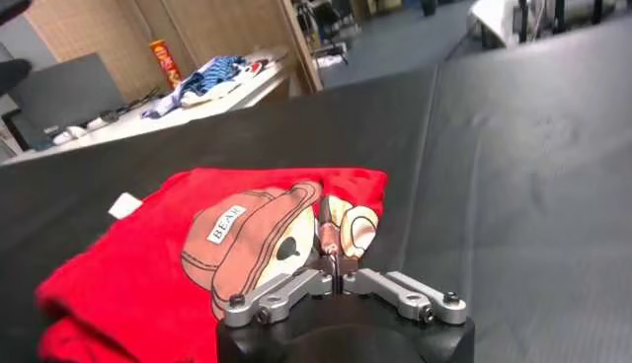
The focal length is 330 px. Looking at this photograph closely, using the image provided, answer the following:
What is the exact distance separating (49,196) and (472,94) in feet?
2.638

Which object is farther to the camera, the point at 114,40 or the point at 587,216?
the point at 114,40

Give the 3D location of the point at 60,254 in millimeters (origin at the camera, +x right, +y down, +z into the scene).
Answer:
(-337, 89, 421)

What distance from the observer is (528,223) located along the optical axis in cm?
21.3

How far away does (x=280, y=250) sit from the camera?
0.246m

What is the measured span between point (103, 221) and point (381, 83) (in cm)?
47.4

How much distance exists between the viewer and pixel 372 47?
4564 mm

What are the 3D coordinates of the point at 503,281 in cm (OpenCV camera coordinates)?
(10.7, 5.5, 18.7)

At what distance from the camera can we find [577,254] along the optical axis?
18.4cm

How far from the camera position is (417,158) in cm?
32.2

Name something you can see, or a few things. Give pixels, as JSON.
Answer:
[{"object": "T-shirt", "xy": [148, 256]}]

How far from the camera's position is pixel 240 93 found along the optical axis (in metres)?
0.949

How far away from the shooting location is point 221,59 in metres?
1.037

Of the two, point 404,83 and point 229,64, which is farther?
point 229,64

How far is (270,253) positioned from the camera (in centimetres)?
24.5

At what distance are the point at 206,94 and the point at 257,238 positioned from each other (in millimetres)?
799

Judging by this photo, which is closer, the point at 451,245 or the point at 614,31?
the point at 451,245

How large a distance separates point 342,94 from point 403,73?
10.7 centimetres
